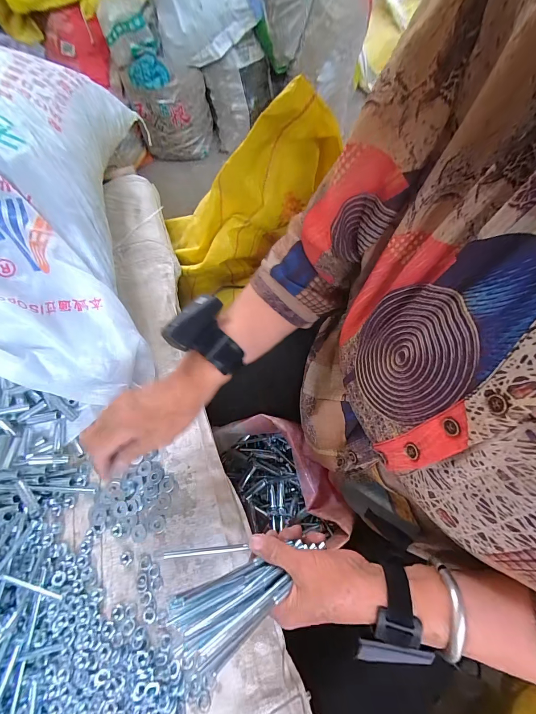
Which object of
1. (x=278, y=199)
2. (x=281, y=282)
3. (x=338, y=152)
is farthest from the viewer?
(x=278, y=199)

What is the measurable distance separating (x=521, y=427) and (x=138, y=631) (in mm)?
400

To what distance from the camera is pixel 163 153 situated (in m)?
1.247

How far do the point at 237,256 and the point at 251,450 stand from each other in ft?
1.127

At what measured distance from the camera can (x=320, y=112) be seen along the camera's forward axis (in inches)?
14.33

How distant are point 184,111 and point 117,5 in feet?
1.134

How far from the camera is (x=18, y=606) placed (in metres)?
0.332

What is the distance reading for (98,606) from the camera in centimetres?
32.9

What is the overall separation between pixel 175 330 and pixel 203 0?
1.089m

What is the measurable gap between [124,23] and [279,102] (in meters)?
0.876

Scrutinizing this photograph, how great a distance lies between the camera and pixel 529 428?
181 millimetres

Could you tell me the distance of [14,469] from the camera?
37.3 centimetres

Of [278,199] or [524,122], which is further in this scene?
[278,199]

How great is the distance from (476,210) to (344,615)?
1.077ft

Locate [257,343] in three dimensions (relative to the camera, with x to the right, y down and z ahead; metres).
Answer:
(-0.011, -0.015, 0.350)

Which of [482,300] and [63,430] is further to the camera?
[63,430]

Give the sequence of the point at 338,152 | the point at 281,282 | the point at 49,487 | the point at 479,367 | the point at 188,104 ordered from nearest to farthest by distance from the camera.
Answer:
the point at 479,367 → the point at 281,282 → the point at 49,487 → the point at 338,152 → the point at 188,104

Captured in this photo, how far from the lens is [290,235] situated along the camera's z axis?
1.113 ft

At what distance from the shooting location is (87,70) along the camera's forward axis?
3.102ft

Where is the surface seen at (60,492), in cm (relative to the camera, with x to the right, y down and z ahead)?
(-25.4, 16.6, 37.5)

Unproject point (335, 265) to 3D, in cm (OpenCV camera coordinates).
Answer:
(6.9, -9.3, 31.3)

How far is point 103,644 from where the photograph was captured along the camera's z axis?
0.314 m
